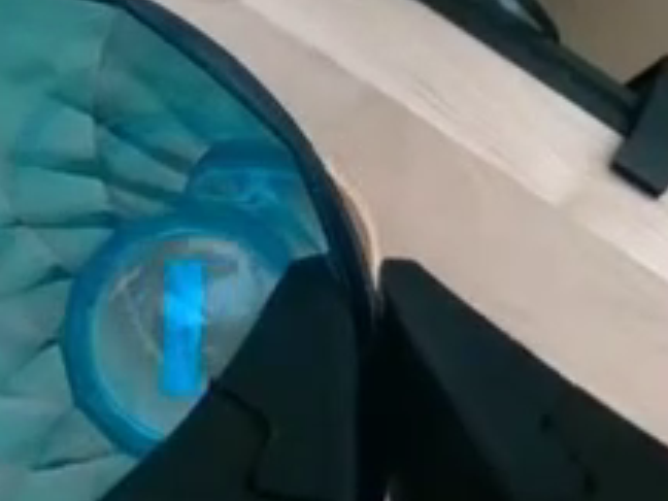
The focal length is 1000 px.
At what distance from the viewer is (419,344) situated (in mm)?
86

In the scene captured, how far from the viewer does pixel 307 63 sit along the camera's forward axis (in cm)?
40.7

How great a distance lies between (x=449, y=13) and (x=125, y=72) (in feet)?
1.06

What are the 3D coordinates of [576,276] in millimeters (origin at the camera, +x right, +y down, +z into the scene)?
(97, 9, 414)

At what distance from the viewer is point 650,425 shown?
409 millimetres

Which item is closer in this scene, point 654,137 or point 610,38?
point 654,137

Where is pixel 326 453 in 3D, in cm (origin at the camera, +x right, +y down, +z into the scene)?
(-0.1, 1.3, 6.7)

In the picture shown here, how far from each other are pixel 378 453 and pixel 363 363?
0.01m

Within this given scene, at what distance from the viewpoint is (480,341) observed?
0.09 metres

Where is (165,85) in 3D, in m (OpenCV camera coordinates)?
(-0.020, -0.020, 0.118)

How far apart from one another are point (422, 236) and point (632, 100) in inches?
4.48

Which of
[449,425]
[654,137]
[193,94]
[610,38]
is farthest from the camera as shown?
[610,38]

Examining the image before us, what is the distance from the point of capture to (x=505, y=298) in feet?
1.33

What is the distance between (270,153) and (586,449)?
0.06 metres

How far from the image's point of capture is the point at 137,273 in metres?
0.13

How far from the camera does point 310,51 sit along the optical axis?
408 mm

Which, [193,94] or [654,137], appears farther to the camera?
[654,137]

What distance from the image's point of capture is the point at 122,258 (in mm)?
133

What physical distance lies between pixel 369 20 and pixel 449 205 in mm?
85

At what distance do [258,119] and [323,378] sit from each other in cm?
4.4

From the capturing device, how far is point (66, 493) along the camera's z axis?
13.3 cm

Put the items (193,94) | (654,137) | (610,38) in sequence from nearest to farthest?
(193,94)
(654,137)
(610,38)

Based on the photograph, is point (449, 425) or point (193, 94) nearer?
point (449, 425)
